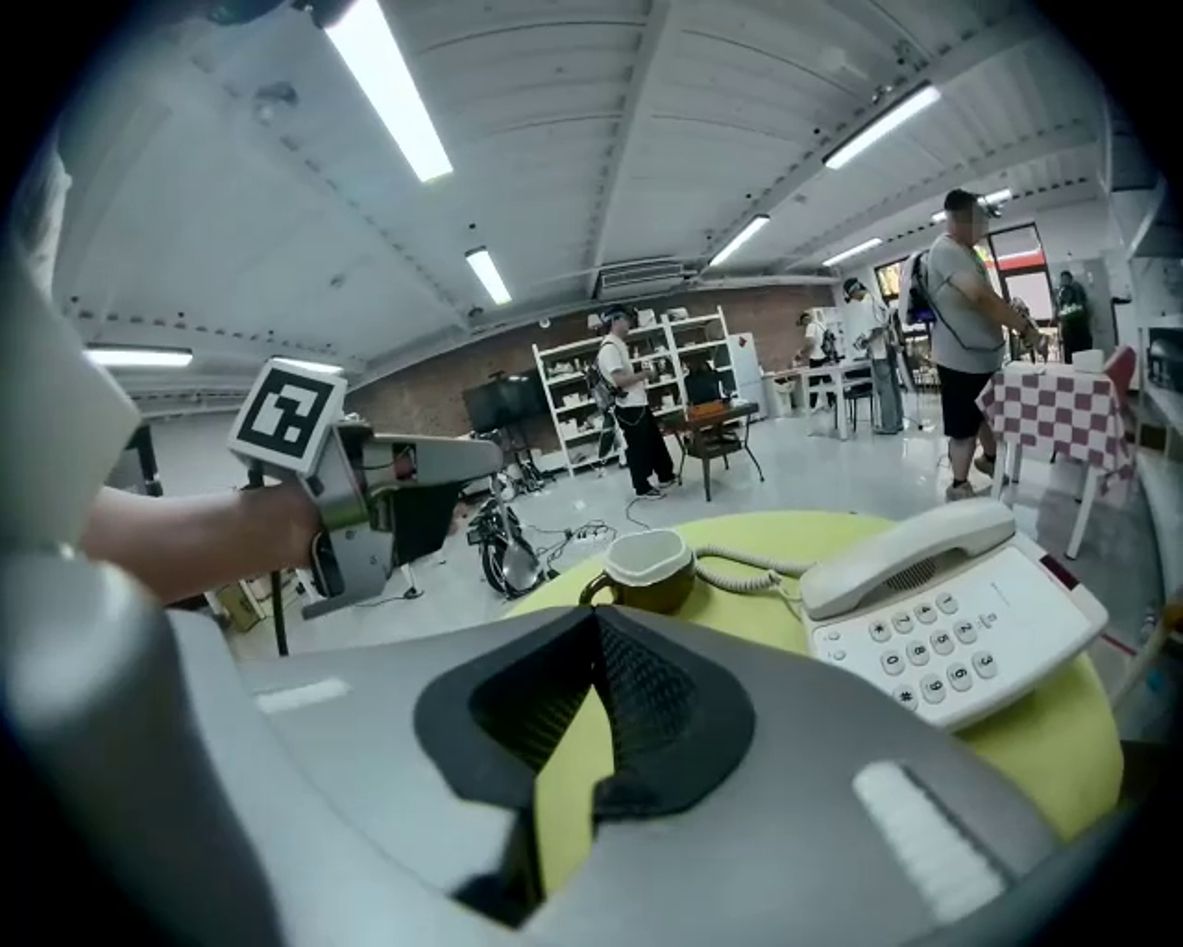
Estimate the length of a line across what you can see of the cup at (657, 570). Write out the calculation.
True size ≈ 8.9 cm
Endpoints: (605, 564), (694, 575)
Size in pixels = √((694 - 605)² + (575 - 564)²) = 90 px
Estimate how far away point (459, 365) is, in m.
3.920
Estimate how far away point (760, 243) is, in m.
2.827
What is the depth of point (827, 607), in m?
0.160
